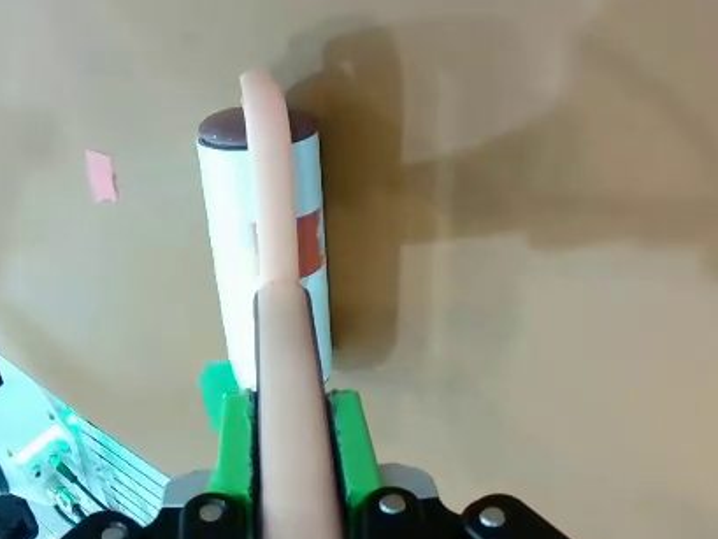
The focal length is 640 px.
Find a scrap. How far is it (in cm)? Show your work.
Location: (102, 174)
Endpoints: (97, 151), (106, 202)
Size in the image = sqrt((106 - 97)^2 + (202 - 151)^2) = 52 px
Physical size: about 2.9 cm
Distance from the camera = focal length * physical size / size in the image = 640 * 2.9 / 52 = 35.7 cm
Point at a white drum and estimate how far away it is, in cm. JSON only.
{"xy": [230, 237], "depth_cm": 21.4}
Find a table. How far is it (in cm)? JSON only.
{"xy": [583, 206], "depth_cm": 17.1}
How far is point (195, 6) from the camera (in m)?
0.24
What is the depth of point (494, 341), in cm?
21.2
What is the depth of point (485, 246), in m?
0.20
